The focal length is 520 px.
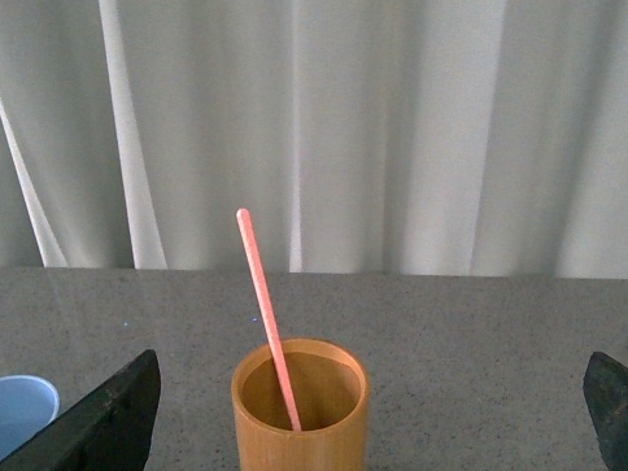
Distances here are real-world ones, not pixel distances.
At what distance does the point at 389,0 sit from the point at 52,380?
497 millimetres

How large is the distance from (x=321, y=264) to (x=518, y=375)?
268 millimetres

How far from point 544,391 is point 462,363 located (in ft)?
0.252

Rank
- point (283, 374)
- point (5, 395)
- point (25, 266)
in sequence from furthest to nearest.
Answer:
point (25, 266)
point (5, 395)
point (283, 374)

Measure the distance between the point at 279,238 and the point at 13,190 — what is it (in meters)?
0.341

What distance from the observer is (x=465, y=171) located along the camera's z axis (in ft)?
1.894

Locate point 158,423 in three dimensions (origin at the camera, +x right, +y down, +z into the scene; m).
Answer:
(-0.135, 0.164, 0.445)

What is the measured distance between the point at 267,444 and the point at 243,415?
0.81 inches

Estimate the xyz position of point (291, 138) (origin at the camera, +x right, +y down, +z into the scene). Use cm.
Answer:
(-2.5, -10.8, 57.7)

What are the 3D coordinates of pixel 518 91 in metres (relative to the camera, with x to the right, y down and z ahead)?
(0.212, -0.149, 0.535)

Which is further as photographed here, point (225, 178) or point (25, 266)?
point (25, 266)

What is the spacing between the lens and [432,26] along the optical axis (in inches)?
20.34

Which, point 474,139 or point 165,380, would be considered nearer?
point 165,380

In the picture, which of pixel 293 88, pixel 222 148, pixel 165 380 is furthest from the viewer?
pixel 222 148

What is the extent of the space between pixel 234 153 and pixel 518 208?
340 mm

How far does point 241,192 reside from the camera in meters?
0.636

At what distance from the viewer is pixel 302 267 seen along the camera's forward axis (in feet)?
2.155

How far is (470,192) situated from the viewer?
589 mm

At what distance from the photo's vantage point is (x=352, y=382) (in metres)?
0.323

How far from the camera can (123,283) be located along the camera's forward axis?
0.641m

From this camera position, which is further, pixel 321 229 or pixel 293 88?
pixel 321 229

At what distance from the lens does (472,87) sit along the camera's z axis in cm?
53.0

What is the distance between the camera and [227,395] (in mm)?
473
